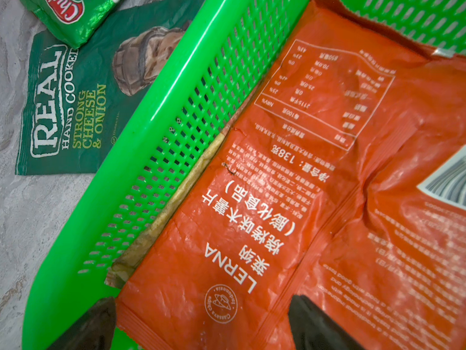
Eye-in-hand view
Which side edge, left or right, could the orange-red bag at x=308, y=177 reach only after the longer sideways trip? Answer: left
To spot the dark green bag at x=88, y=84 near the end of an edge-to-edge sweep of the photo, should the sweep begin at the left or right edge? Answer: right
